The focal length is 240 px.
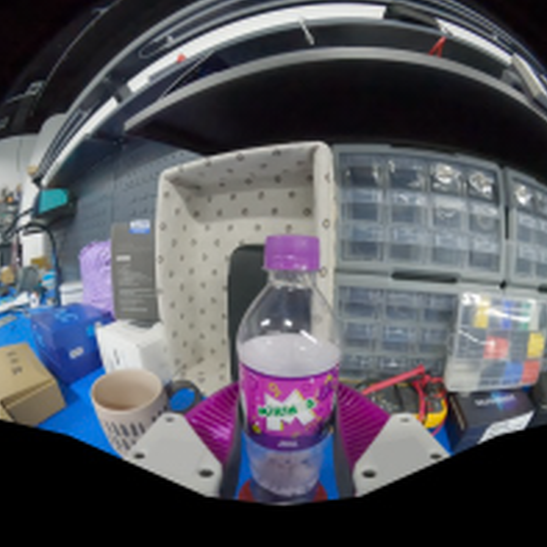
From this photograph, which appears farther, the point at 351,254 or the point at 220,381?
the point at 220,381

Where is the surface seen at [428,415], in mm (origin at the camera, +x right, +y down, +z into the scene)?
(189, 172, 212)

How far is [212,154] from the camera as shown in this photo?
506 mm

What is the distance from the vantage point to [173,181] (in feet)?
1.09

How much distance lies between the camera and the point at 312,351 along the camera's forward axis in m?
0.10

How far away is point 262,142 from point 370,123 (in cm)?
23.6

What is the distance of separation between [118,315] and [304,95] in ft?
1.62

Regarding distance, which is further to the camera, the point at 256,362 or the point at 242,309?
the point at 242,309

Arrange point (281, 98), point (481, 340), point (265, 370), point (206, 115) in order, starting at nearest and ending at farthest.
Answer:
1. point (265, 370)
2. point (481, 340)
3. point (281, 98)
4. point (206, 115)

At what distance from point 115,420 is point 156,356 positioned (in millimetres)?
178

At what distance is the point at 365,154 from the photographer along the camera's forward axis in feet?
0.95

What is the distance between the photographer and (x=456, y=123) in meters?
0.23

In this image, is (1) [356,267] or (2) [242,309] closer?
(2) [242,309]

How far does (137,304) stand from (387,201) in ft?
1.49

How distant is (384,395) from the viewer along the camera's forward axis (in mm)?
264

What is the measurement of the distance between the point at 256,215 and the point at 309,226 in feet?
0.27

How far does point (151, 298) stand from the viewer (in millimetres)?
411

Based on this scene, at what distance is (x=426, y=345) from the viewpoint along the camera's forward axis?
29.3 cm

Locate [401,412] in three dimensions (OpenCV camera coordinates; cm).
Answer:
(15.2, 16.5, 22.5)

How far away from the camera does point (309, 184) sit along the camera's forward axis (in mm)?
312

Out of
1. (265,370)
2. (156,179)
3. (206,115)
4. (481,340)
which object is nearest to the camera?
(265,370)

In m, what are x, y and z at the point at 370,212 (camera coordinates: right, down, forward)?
(0.130, -0.084, 0.303)

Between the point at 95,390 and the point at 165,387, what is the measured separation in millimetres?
92
